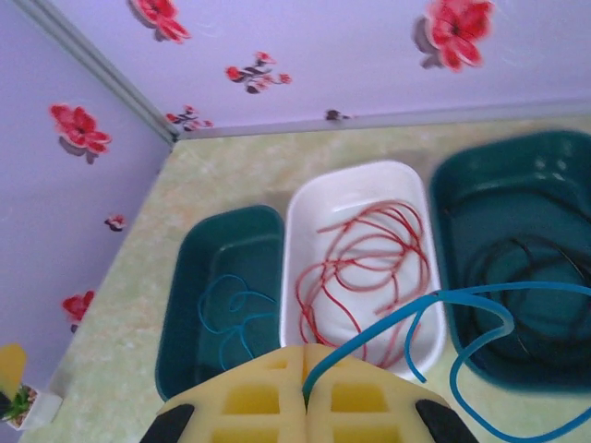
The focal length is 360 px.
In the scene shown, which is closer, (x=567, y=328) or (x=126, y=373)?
(x=567, y=328)

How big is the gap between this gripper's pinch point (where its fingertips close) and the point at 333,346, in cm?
32.7

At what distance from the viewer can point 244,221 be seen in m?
0.504

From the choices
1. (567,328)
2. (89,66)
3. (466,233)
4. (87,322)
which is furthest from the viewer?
(89,66)

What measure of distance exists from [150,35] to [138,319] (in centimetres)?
45.8

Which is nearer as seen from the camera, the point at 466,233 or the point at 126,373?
the point at 466,233

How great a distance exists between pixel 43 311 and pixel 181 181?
335 mm

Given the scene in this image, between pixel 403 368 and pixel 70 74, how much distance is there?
28.13 inches

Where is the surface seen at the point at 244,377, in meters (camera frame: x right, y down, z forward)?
(-0.011, 0.032, 0.073)

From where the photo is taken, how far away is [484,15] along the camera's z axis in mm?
397

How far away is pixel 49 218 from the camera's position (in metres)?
0.630

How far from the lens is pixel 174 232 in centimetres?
62.6

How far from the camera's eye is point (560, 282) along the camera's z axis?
0.320 meters

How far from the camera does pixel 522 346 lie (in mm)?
333

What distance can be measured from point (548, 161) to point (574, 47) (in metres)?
0.138

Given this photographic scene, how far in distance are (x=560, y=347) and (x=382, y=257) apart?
7.50 inches

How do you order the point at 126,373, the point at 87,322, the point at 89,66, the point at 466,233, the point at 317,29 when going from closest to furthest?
1. the point at 466,233
2. the point at 317,29
3. the point at 126,373
4. the point at 87,322
5. the point at 89,66

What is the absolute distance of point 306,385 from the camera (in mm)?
70

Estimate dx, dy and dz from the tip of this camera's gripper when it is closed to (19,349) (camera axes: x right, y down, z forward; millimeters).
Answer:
(-199, 54, 159)

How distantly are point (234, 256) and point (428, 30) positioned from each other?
0.393 meters

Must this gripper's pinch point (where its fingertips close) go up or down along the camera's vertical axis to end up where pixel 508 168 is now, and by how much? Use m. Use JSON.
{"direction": "up", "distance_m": 0.097}

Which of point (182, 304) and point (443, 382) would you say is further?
point (182, 304)

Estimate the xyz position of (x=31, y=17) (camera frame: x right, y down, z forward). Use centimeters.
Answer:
(-43.0, -33.1, 57.5)

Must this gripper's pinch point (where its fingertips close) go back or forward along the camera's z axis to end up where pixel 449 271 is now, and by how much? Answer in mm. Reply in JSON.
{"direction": "forward", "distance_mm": 264}

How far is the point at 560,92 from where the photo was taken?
44.7cm

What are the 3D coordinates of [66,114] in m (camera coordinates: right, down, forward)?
(-0.415, -0.193, 0.639)

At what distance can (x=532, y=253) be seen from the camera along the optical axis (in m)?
0.367
